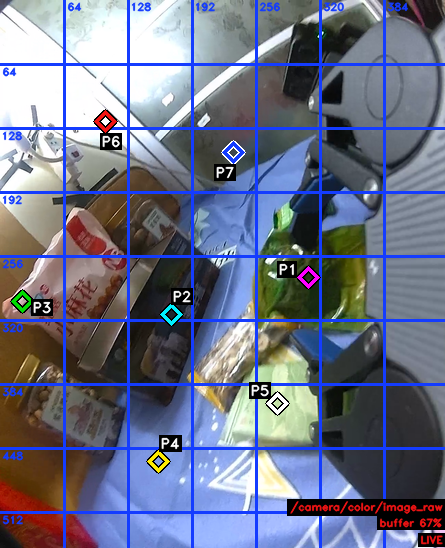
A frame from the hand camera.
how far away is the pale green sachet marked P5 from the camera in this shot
about 13.6 centimeters
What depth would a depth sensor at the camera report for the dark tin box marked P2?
about 27.8 centimeters
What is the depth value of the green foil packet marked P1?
about 14.7 centimeters
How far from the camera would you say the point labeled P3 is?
about 27.8 centimeters
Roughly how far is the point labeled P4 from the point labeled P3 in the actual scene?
about 29.6 centimeters
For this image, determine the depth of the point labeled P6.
about 59.1 centimeters
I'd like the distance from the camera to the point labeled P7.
about 64.9 centimeters
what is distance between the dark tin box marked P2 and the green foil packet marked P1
about 18.2 centimeters
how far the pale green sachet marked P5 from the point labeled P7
about 64.9 centimeters
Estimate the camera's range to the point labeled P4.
about 17.7 centimeters
